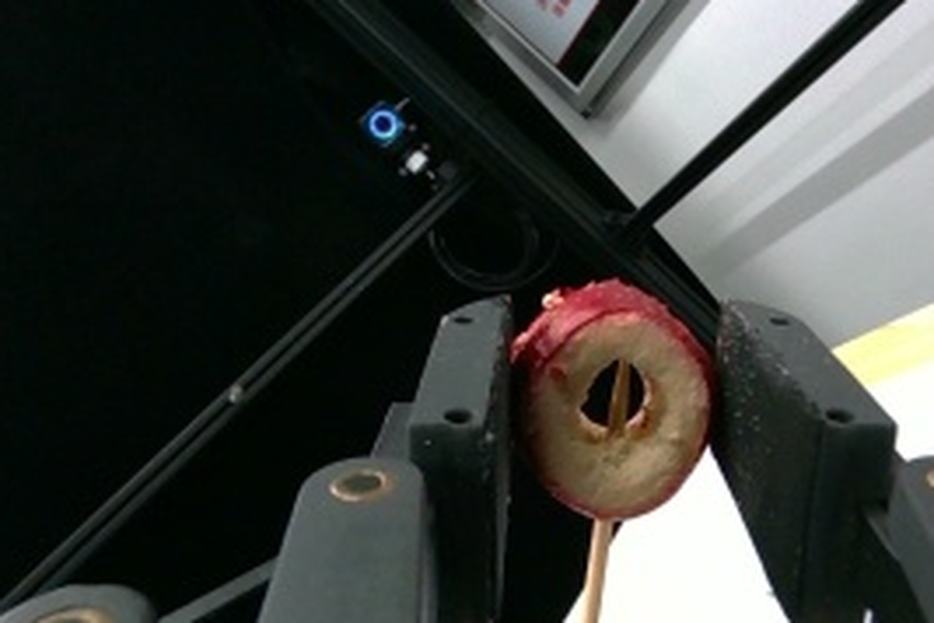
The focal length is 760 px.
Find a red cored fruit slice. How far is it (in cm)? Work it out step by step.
Position in the image: (613, 470)
Edge pixels: (523, 413), (707, 387)
Apparent span = sqrt((707 - 523)^2 + (413 - 387)^2) = 186 px
True span ≈ 2.6 cm
Depth = focal length * true span / apparent span = 760 * 2.6 / 186 = 10.6 cm
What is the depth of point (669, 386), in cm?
10.6
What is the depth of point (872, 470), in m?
0.07
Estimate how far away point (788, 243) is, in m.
1.74
